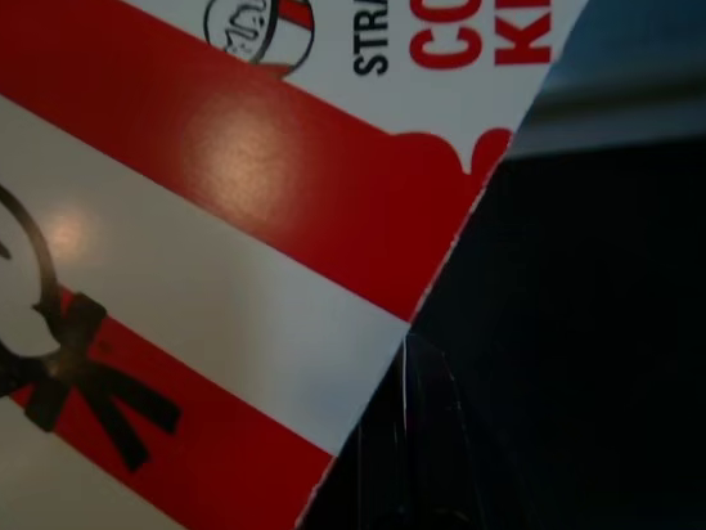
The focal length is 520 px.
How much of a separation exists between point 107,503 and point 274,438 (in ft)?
0.09

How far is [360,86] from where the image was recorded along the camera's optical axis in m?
0.08

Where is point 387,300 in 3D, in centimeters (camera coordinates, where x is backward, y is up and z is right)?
(-7.6, -0.5, 0.5)

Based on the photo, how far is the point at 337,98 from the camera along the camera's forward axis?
0.08 m

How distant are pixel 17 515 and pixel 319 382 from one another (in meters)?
0.05

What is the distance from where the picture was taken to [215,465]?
0.241 feet

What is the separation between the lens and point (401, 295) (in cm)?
7.6

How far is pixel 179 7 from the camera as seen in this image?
88 millimetres

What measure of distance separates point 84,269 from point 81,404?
0.068 feet

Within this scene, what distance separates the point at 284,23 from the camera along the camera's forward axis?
8.5 cm

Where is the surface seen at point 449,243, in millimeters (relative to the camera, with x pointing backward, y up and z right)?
(-76, 3, 14)

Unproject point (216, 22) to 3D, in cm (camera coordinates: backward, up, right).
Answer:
(-8.6, 4.0, -2.3)

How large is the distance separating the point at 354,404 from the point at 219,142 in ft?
0.15

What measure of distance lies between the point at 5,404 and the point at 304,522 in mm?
50

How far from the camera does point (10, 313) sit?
0.266 feet

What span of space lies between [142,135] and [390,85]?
0.04 metres

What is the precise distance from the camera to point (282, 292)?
78 mm

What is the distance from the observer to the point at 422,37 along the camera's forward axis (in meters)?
0.08
